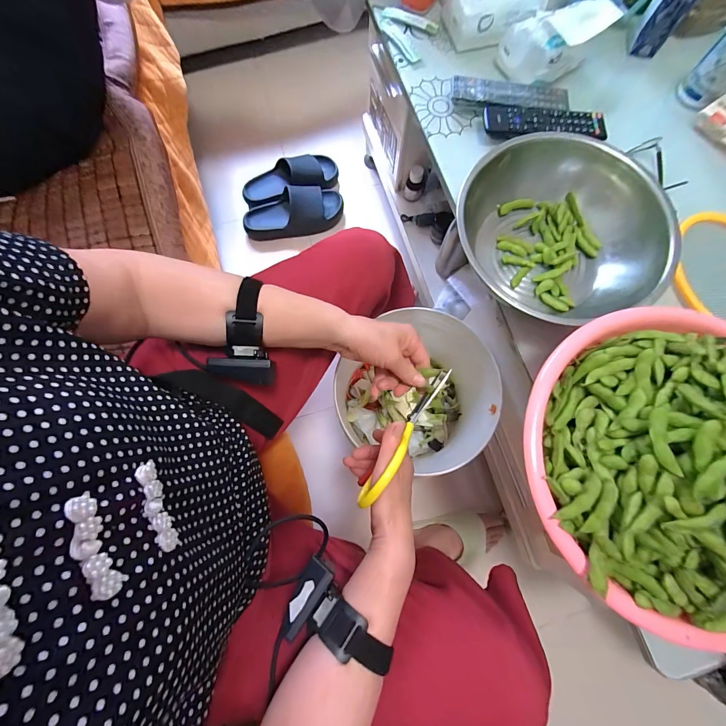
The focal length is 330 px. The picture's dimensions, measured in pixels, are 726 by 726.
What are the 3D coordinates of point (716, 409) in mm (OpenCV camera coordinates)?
(300, 39, 280)

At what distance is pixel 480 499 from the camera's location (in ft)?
2.518

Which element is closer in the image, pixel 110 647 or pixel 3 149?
pixel 110 647

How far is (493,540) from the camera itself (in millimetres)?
727

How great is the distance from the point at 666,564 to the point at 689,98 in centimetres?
71.4

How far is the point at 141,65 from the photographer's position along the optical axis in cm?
64.8

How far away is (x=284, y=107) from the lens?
3.493 feet

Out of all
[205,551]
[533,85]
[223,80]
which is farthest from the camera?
[223,80]

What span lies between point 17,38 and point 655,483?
90.8cm

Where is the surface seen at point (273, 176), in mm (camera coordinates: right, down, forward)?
(-252, -525, 930)

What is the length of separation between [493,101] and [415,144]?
9.23 inches

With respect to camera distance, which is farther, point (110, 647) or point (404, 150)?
point (404, 150)

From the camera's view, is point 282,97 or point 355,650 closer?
point 355,650

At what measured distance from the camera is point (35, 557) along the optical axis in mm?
153

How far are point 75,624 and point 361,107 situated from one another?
1.143 m

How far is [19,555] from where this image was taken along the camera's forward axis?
148mm

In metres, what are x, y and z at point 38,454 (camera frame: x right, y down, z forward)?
(-0.165, 0.047, 0.168)

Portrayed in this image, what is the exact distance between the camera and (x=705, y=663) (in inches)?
14.65

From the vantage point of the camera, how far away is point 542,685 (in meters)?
0.312

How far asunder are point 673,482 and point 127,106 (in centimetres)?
86.8

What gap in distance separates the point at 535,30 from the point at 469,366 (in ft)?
1.759

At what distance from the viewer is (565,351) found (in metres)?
0.356

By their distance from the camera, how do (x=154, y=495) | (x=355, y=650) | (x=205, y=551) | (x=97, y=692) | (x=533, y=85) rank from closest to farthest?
(x=97, y=692)
(x=154, y=495)
(x=205, y=551)
(x=355, y=650)
(x=533, y=85)
